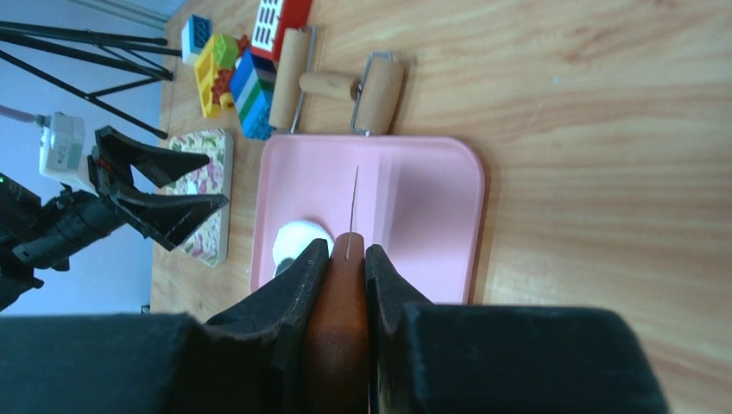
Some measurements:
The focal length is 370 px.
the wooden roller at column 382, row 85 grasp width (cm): 3.0
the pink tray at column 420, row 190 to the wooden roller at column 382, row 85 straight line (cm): 9.1
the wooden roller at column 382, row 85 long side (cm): 6.0
